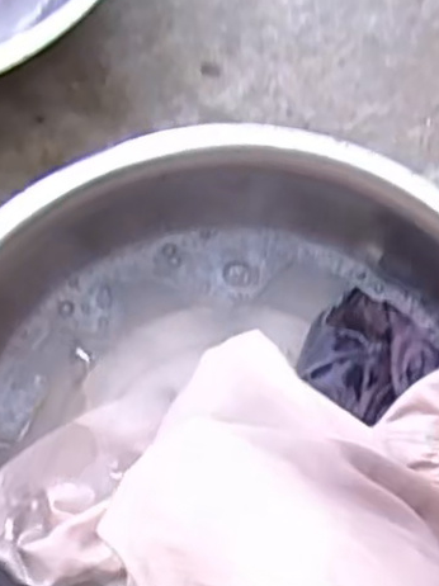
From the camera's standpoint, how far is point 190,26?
2.214 ft

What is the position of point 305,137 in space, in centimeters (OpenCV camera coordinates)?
(5.1, -9.4, 51.5)

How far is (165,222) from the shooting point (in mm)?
564

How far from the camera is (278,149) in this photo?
51.9 centimetres

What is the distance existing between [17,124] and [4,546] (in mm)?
305

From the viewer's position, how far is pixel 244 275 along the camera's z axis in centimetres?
56.7

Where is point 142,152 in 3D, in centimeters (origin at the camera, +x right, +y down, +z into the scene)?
(-4.6, -8.3, 50.8)

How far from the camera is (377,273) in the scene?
0.571 metres

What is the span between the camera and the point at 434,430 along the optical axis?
50.2 centimetres

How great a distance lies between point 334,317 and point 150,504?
309 mm

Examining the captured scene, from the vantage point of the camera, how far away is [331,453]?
1.030 ft

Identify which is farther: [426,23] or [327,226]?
[426,23]

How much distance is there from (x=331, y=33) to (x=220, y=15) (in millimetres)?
92

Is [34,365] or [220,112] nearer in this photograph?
[34,365]

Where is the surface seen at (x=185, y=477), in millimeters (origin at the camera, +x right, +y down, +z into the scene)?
(-11, 57, 274)

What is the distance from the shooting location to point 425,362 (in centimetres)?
54.1

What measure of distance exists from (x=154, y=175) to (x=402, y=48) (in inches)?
11.04

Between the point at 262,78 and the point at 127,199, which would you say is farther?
the point at 262,78

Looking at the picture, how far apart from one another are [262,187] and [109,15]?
240mm

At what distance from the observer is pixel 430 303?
567 millimetres

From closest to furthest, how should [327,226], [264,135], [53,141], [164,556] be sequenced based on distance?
[164,556], [264,135], [327,226], [53,141]

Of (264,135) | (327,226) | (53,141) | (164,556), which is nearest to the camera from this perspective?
(164,556)

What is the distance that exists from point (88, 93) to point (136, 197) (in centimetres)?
15.7
